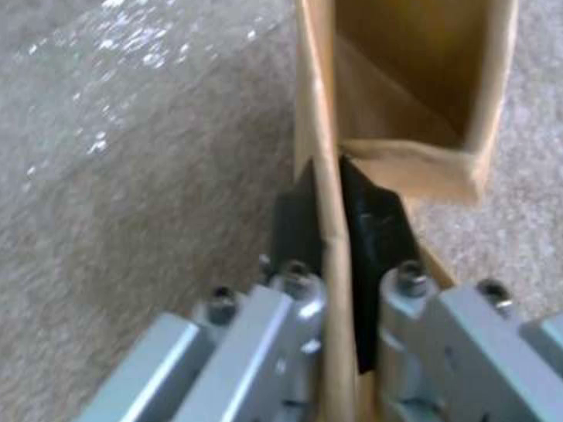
Question: Along the viewing direction, how far away is the spot at [39, 245]?
Answer: approx. 0.148 meters

Question: What's the distance from my viewpoint to the spot at [46, 58]?
Answer: approx. 0.156 meters

Question: how far between the spot at [39, 245] and the spot at [46, 58]
Answer: approx. 0.057 meters

Question: If you stretched a string from the spot at [501, 155] straight to the spot at [74, 60], how long would it be?
Answer: approx. 0.224 meters

Question: Is the spot at [501, 155] nearer to the camera than the spot at [211, 99], or the other way round?
Answer: the spot at [211, 99]

Question: In the actual world, the spot at [39, 241] is how far from the spot at [211, 99]?
Answer: approx. 0.080 meters

Question: Compute the depth of the spot at [166, 107] in camera coordinates.
Answer: approx. 0.167 meters

Question: Depth of the spot at [39, 241] from the viewer?
Answer: approx. 0.148 meters

